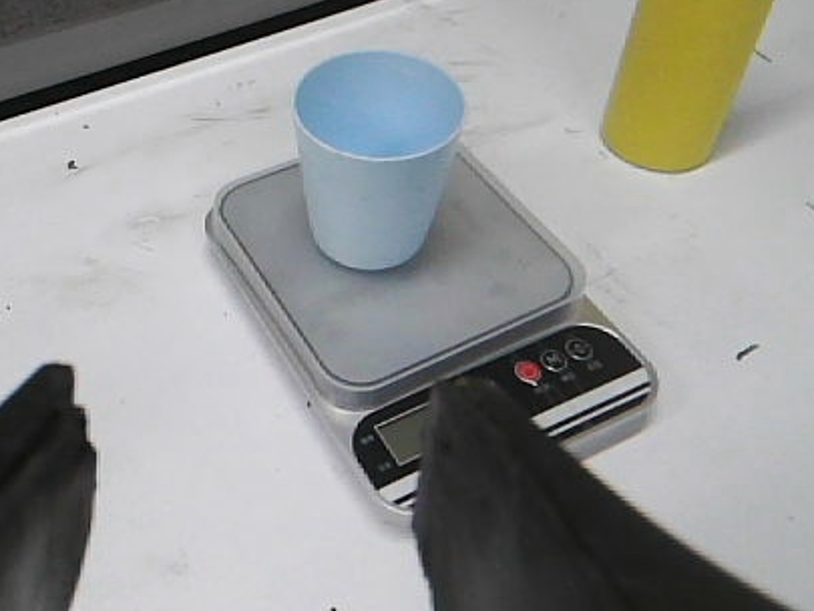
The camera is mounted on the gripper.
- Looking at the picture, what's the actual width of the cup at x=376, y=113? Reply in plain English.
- To grasp the cup at x=376, y=113, the gripper must open about 2.5 in.
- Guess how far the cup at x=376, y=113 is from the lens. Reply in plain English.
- From the look of it, the cup at x=376, y=113 is 18.2 in from the camera.
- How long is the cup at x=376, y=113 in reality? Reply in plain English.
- The estimated length of the cup at x=376, y=113 is 3.9 in.
